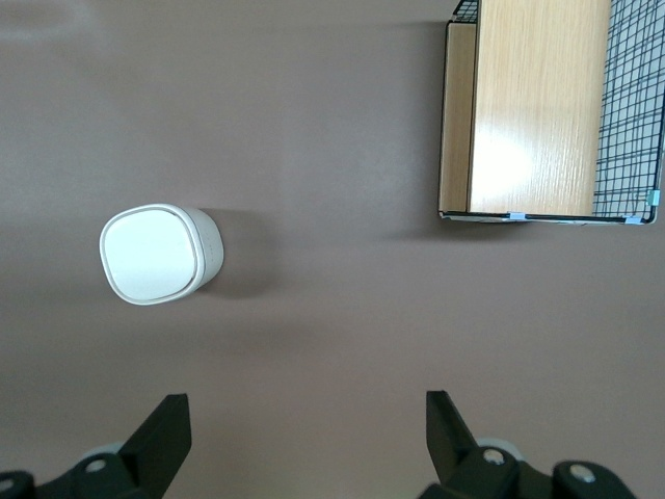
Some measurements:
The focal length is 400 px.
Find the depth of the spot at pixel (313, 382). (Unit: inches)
Estimated at 26.8 in.
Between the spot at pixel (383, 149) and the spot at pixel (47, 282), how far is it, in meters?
0.599 m
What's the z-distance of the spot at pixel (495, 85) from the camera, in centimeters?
Around 48.1 cm.
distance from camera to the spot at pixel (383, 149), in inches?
Looks like 25.2 in.
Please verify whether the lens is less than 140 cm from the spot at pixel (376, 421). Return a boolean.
true
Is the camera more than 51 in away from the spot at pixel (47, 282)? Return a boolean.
false
